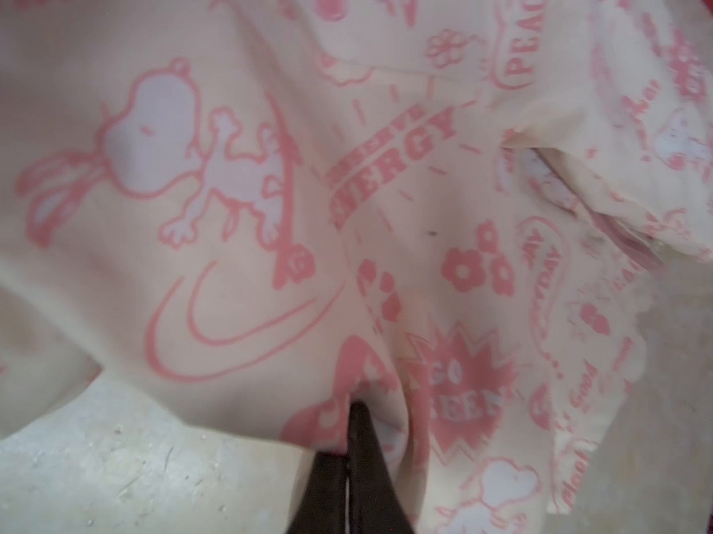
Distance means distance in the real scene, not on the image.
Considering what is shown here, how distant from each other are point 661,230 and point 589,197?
5.7 cm

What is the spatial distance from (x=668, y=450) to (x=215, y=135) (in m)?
0.407

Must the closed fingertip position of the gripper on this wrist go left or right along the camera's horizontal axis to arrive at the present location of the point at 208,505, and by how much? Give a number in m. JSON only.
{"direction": "left", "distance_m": 0.059}

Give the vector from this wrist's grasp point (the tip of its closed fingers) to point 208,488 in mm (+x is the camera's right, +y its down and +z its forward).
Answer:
(-59, 38, 29)

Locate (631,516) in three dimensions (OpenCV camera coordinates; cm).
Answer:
(21.8, 18.6, 25.1)

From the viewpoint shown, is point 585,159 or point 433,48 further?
point 585,159

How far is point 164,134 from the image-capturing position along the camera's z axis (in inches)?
3.23

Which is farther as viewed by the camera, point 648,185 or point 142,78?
point 648,185

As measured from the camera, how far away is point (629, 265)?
0.720 ft

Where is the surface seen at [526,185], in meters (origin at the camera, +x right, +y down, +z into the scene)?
(0.099, -0.045, 0.180)

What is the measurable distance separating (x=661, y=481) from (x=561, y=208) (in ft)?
0.830

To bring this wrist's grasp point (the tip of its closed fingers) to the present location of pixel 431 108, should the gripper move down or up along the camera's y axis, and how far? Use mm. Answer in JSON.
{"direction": "up", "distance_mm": 117}

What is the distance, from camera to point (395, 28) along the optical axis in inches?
5.01

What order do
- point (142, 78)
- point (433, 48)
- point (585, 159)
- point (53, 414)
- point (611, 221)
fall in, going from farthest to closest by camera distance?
point (611, 221)
point (585, 159)
point (433, 48)
point (53, 414)
point (142, 78)

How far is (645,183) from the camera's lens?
18.4 cm

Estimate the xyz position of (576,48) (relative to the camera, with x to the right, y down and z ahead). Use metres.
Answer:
(0.111, -0.103, 0.155)

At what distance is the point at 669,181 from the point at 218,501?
291 mm

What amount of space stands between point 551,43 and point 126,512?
0.268m

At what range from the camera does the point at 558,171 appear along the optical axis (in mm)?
186

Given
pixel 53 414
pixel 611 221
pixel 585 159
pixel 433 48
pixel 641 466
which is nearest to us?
pixel 53 414

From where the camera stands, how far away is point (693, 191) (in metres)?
0.195

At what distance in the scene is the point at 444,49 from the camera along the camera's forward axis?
0.135m

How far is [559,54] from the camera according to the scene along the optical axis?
15.3 cm

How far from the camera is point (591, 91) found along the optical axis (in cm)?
16.0

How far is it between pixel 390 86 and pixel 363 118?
0.063 feet

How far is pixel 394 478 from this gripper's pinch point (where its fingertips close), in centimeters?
3.5
